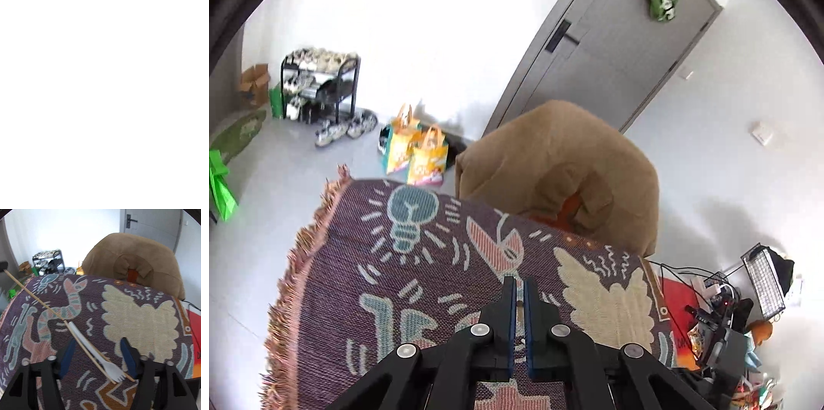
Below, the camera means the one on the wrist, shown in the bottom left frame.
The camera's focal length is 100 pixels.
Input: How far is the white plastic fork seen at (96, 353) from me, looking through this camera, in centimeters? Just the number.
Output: 18.3
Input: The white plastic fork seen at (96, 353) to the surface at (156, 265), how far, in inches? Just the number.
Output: 17.4
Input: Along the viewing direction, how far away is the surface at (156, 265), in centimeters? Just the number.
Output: 35.9
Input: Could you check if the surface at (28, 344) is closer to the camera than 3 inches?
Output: no
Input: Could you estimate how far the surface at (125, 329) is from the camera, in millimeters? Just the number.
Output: 220
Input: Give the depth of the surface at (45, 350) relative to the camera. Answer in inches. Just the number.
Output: 7.1
